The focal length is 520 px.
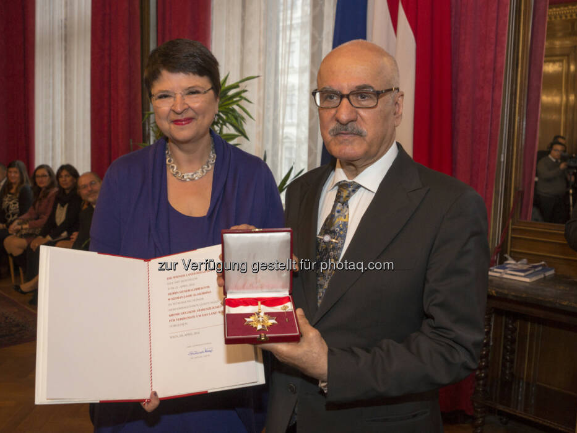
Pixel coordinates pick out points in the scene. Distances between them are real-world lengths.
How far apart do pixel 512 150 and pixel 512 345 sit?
120 cm

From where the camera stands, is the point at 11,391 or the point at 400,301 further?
the point at 11,391

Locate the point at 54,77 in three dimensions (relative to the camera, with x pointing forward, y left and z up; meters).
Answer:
(8.01, 3.61, 2.15)

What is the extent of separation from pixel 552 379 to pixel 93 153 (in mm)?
5804

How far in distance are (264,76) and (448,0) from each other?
190 centimetres

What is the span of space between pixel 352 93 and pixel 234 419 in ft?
3.56

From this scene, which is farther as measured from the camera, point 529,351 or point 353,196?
point 529,351

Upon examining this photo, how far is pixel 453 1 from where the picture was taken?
10.2 feet

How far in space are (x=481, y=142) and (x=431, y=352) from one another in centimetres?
213

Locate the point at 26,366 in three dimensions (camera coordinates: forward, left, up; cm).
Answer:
(419, 212, -121)

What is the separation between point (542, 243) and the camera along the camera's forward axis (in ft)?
9.99

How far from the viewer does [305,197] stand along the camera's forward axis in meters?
1.60

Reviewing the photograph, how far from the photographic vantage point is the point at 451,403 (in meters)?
3.24

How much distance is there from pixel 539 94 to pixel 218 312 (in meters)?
2.37

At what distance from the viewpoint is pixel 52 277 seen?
1358mm

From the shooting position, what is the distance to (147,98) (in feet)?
19.7

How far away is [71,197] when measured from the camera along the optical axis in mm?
6057

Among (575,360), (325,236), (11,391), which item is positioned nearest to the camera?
(325,236)

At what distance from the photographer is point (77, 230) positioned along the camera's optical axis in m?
5.99

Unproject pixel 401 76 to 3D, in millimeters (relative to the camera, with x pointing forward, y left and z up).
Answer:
(3062, -661, 819)

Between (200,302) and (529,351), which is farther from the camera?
(529,351)

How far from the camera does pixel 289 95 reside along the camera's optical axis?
4403mm

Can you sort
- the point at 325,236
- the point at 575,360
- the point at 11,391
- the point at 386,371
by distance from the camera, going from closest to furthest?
the point at 386,371, the point at 325,236, the point at 575,360, the point at 11,391
